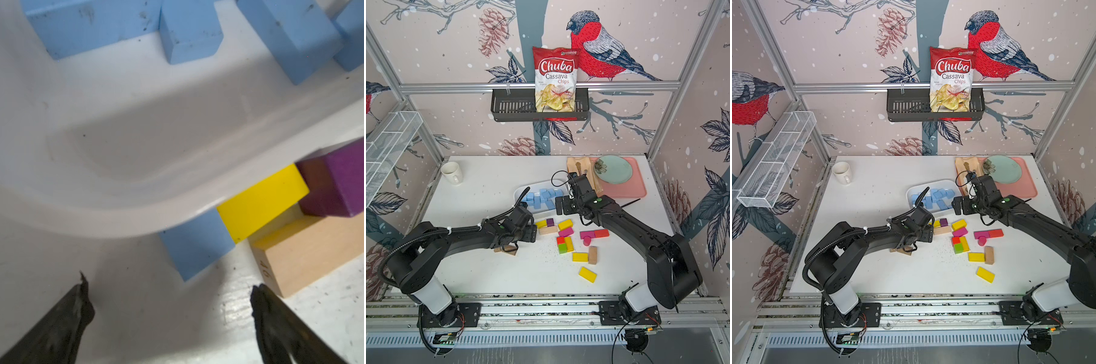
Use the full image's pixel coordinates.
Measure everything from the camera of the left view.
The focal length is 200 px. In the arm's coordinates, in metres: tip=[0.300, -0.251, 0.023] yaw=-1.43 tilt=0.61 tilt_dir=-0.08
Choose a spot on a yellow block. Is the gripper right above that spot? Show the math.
Yellow block: pixel (256, 205)
Spot straight below the gripper: (164, 283)
Offset right in the image ≈ 0.046 m
Offset up in the image ≈ 0.038 m
Image right, in the arm's axes = (cos(yaw), sin(yaw)) = (cos(-1.43), sin(-1.43)) = (0.140, -0.990)
Image up, in the arm's axes = (-sin(yaw), cos(yaw)) = (0.990, 0.140)
Move = offset right * image right + offset up * image up = 0.046 * (0.140, -0.990) + 0.038 * (0.990, 0.140) = (0.044, -0.040) m
Target = tip + move = (0.300, -0.251) + (0.044, -0.040) = (0.344, -0.291) m
Distance to move = sqrt(0.044^2 + (-0.040)^2) = 0.059 m
Lined up (within 0.02 m)? 0.059 >= 0.02, so no
